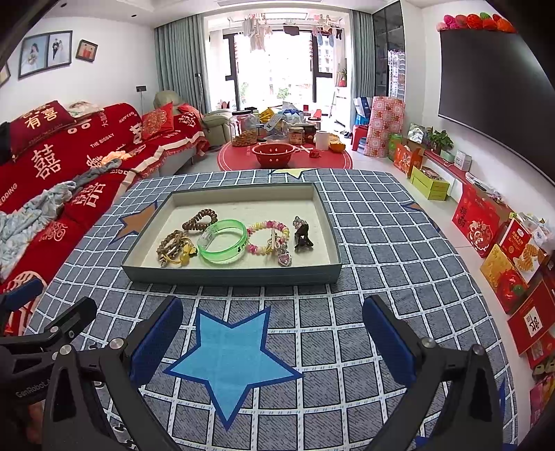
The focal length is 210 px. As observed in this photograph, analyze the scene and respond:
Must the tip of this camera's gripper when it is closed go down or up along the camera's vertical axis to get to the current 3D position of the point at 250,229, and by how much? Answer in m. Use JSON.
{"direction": "up", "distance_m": 0.049}

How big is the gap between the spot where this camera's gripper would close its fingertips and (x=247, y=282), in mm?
125

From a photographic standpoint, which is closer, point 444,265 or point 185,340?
point 185,340

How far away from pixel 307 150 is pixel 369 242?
87.3 cm

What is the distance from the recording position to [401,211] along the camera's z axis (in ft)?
1.209

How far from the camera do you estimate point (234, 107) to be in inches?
159.98

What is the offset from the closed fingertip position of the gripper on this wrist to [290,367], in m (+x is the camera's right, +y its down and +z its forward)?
(0.017, 0.087, 0.047)

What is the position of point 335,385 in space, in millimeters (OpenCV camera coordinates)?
(59, 137, 156)

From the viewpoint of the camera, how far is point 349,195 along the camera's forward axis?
42.2 centimetres

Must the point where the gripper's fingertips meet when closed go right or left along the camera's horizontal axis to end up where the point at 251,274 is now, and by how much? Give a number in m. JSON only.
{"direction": "left", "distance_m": 0.024}

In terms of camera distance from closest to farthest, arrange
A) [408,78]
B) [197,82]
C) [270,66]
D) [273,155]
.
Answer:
1. [273,155]
2. [408,78]
3. [197,82]
4. [270,66]

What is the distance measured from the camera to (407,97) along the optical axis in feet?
5.653

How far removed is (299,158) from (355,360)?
3.005ft

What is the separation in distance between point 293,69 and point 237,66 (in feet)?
3.888

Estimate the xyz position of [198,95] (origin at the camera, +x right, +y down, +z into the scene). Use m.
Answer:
(-1.140, -2.201, 2.645)

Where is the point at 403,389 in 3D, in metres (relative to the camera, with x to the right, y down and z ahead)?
(0.129, 0.148, 0.138)

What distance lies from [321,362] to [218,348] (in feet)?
0.343

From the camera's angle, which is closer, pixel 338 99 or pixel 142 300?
pixel 142 300

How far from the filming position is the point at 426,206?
55.60 inches

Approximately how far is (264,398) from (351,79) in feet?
11.997

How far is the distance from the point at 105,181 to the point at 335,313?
4.215ft

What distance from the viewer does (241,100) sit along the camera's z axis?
3.979m

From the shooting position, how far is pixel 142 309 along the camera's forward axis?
8.89 inches

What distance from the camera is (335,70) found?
332.0cm

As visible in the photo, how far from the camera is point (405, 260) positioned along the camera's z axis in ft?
0.883

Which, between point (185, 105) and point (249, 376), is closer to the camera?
point (249, 376)

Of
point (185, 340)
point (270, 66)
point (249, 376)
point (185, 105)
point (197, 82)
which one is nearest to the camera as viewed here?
point (249, 376)
